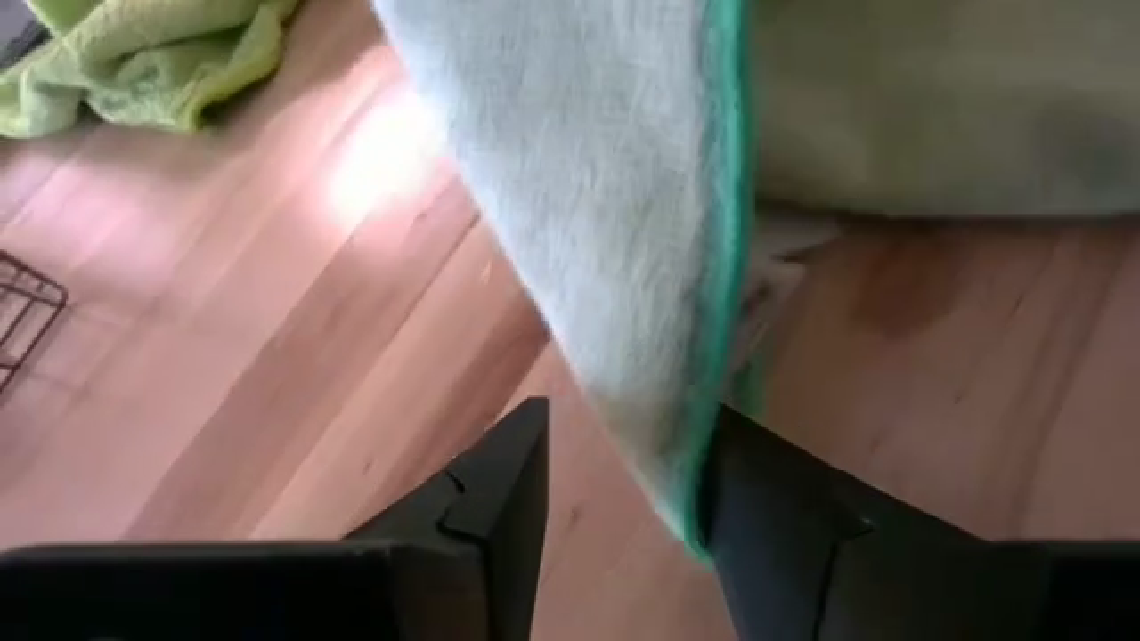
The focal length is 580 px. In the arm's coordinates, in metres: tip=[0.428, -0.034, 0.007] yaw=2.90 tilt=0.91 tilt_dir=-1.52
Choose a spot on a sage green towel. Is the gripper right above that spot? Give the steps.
Sage green towel: pixel (145, 59)
Going straight down, the gripper lands at: (628, 425)
Gap right in the image ≈ -0.204 m
Gap up in the image ≈ 0.185 m
Image right, in the arm's axes = (cos(yaw), sin(yaw)) = (cos(2.90), sin(2.90)) = (-0.971, 0.239)
Image up, in the arm's axes = (-sin(yaw), cos(yaw)) = (-0.239, -0.971)
Move = gap right × image right + gap up × image up = -0.204 × (-0.971, 0.239) + 0.185 × (-0.239, -0.971) = (0.154, -0.228) m
Goal = tip + move = (0.428, -0.034) + (0.154, -0.228) = (0.582, -0.262) m
Length of the move = √(0.154² + (-0.228)²) = 0.275 m
Lined up (within 0.02 m)? 0.275 ≥ 0.02, so no
